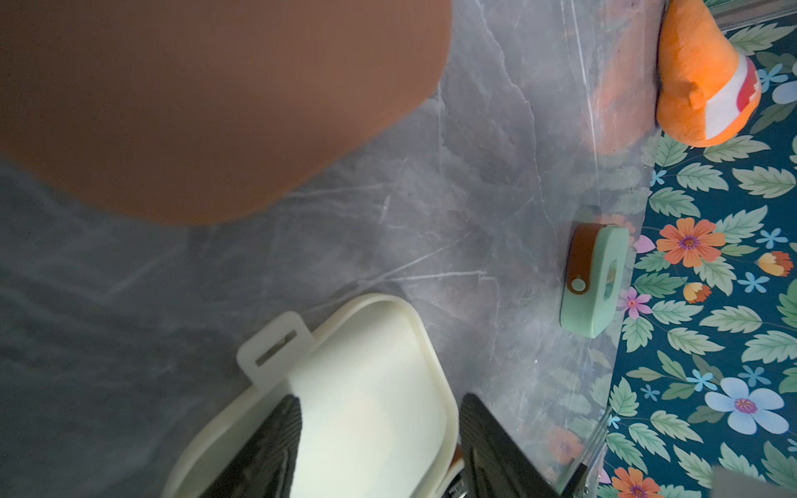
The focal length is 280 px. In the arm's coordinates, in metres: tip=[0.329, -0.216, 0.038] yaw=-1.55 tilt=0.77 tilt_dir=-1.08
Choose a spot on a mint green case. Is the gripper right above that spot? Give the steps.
Mint green case: at (587, 310)
Spot straight below the gripper: (346, 375)
Gap right in the picture ≈ 0.261 m
Gap up in the picture ≈ -0.029 m (as if seen from straight overhead; perspective puts the point's pixel above the landing spot)
Picture right, in the arm's axes = (cos(yaw), sin(yaw)) = (cos(-1.55), sin(-1.55)) = (0.021, -1.000)
Picture up, in the arm's axes = (-sin(yaw), cos(yaw)) = (1.000, 0.021)
Move = gap right * picture right + gap up * picture up = 0.261 * (0.021, -1.000) + (-0.029) * (1.000, 0.021) = (-0.024, -0.262) m
Goal = tip + move = (0.329, -0.216) + (-0.024, -0.262) = (0.305, -0.478) m
Distance to move = sqrt((-0.024)^2 + (-0.262)^2) = 0.263 m
Lined up (within 0.02 m)? 0.263 >= 0.02, so no
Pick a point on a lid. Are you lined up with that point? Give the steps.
Lid: at (380, 426)
Spot straight below the gripper: (346, 375)
Gap right in the picture ≈ 0.018 m
Gap up in the picture ≈ -0.031 m
Picture right, in the arm's axes = (cos(yaw), sin(yaw)) = (cos(-1.55), sin(-1.55)) = (0.021, -1.000)
Picture up, in the arm's axes = (-sin(yaw), cos(yaw)) = (1.000, 0.021)
Move = gap right * picture right + gap up * picture up = 0.018 * (0.021, -1.000) + (-0.031) * (1.000, 0.021) = (-0.031, -0.019) m
Goal = tip + move = (0.329, -0.216) + (-0.031, -0.019) = (0.298, -0.235) m
Distance to move = sqrt((-0.031)^2 + (-0.019)^2) = 0.036 m
Lined up (within 0.02 m)? 0.036 >= 0.02, so no
